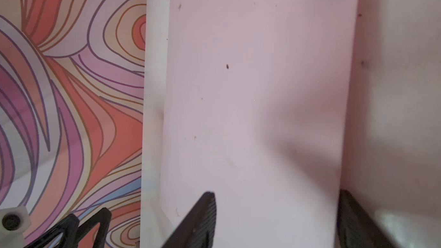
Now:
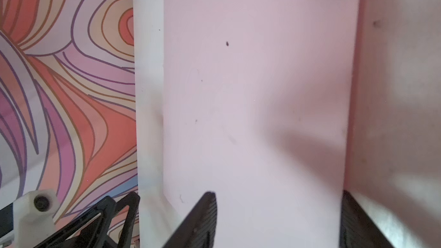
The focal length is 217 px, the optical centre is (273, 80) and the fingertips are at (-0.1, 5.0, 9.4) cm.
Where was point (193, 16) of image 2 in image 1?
[192, 32]
